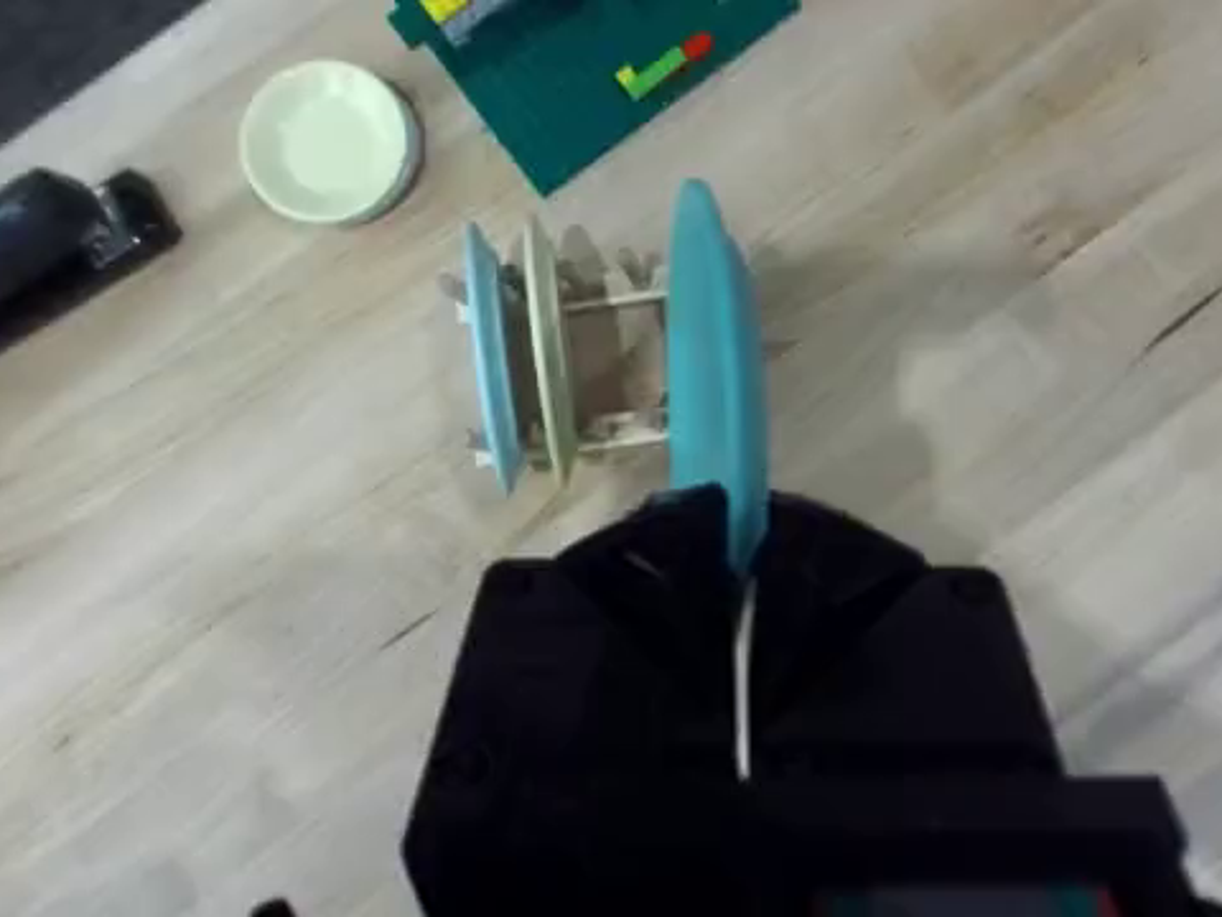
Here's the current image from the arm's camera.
For the small white dish at pixel (332, 141), the width is 86 mm.
The camera is separated from the small white dish at pixel (332, 141) by 449 mm.
